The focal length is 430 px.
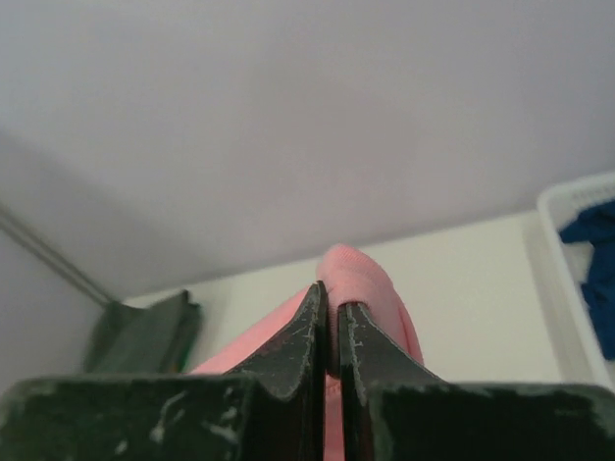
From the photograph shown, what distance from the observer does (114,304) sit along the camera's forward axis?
0.91 m

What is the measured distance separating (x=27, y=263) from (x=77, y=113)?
1.321 feet

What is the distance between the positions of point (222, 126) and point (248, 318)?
0.36 meters

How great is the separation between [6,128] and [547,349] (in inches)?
35.89

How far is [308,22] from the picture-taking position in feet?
1.83

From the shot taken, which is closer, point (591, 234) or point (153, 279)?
point (591, 234)

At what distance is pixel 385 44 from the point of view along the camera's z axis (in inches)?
22.15

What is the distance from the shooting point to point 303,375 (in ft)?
0.24

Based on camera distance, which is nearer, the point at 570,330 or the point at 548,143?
the point at 570,330

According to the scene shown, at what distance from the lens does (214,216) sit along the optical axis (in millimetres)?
832

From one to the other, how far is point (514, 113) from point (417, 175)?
0.18m

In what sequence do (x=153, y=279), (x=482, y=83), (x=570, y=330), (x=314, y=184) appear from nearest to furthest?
(x=570, y=330) < (x=482, y=83) < (x=314, y=184) < (x=153, y=279)

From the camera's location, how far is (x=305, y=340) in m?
0.09

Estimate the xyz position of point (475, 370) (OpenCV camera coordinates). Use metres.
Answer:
(0.228, 0.190, 0.555)

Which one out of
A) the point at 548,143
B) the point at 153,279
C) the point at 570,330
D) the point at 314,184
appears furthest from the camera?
the point at 153,279

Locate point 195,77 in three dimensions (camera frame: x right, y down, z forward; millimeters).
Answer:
(-162, -224, 640)

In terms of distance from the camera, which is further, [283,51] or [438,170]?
[438,170]

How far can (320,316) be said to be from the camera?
0.362ft

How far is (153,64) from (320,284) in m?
0.60

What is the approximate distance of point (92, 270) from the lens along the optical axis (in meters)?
1.01

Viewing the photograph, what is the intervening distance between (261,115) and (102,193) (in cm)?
37.1

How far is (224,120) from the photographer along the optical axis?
0.68 meters

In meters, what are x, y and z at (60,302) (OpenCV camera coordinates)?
(-0.542, 0.159, 0.980)
